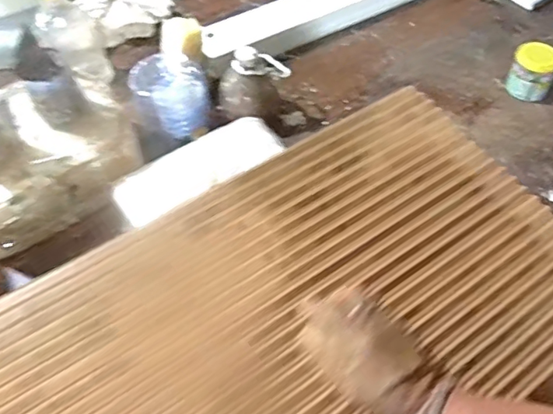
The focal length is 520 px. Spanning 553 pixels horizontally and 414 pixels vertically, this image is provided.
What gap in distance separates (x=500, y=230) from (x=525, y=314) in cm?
11.1

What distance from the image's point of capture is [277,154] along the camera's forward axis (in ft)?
2.24

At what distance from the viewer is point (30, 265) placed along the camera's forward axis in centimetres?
69.7

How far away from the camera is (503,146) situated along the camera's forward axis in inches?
30.54

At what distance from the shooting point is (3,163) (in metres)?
0.67

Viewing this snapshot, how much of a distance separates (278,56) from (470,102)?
339 mm

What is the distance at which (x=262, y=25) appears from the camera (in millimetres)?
921

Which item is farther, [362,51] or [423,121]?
[362,51]

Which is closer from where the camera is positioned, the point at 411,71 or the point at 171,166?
the point at 171,166

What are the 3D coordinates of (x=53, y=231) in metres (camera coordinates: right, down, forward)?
(-0.286, 0.031, 0.714)

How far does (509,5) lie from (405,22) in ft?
0.73

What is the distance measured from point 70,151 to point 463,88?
60.2cm

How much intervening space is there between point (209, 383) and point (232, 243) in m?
0.16

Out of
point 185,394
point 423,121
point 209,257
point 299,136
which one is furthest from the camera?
point 299,136

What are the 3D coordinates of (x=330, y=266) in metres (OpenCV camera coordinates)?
(0.063, 0.068, 0.603)

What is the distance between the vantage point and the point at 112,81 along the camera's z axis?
0.90 m

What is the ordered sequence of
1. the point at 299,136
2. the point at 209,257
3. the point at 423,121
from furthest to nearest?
the point at 299,136, the point at 423,121, the point at 209,257

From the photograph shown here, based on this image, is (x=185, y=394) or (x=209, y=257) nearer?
(x=185, y=394)

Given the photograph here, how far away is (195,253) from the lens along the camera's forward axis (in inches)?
25.12

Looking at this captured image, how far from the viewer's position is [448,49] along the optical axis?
89.6 centimetres

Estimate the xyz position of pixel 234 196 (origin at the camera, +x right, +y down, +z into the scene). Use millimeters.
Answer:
(-51, -13, 659)

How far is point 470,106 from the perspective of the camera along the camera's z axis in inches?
32.26

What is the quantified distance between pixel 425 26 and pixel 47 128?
2.176 feet
